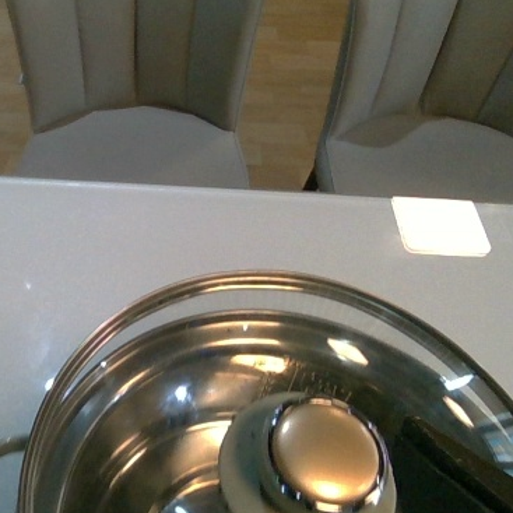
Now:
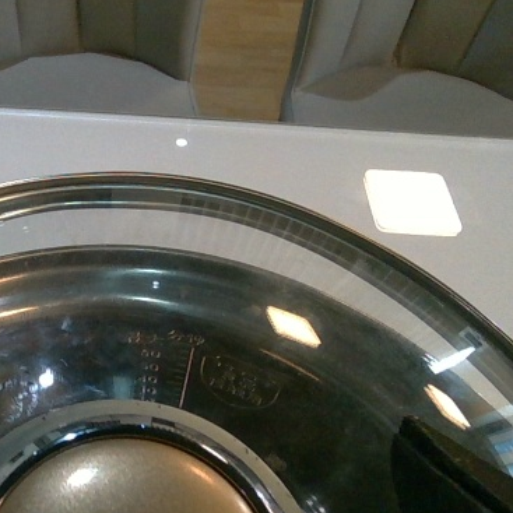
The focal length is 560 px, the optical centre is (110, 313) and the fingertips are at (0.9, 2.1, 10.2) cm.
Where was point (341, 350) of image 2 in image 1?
[388, 370]
